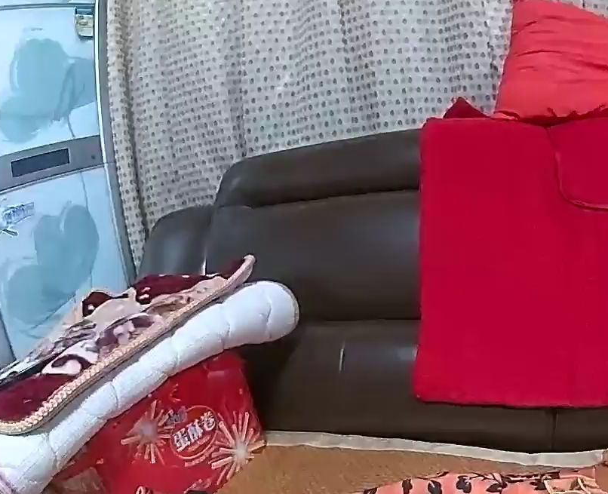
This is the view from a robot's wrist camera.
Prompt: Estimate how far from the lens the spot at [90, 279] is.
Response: 117.0 cm

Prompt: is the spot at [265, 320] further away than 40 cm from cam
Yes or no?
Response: yes

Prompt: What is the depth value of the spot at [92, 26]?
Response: 113.9 cm

